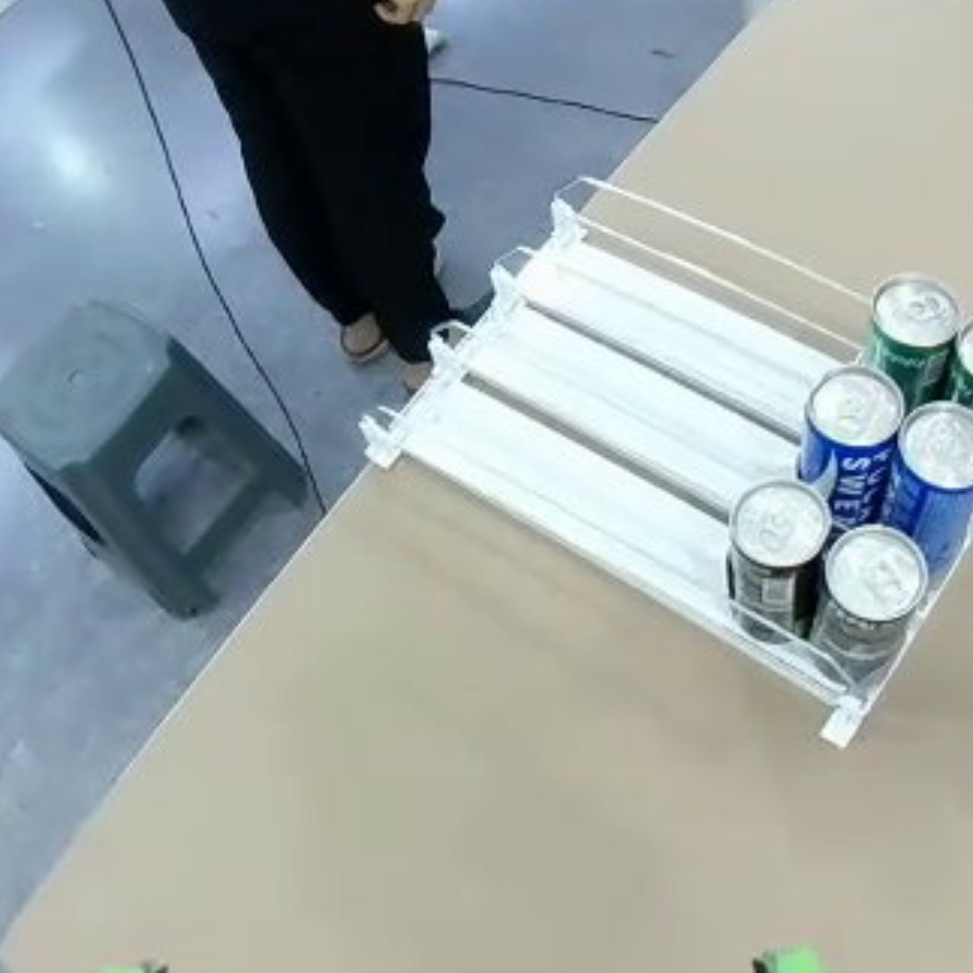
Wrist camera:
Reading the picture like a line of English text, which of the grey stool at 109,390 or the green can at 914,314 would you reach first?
the grey stool
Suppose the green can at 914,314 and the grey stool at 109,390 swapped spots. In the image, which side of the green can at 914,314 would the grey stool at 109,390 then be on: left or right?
right
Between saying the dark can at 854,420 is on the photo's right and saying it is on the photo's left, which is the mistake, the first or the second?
the second
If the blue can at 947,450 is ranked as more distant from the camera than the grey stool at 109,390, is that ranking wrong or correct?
wrong
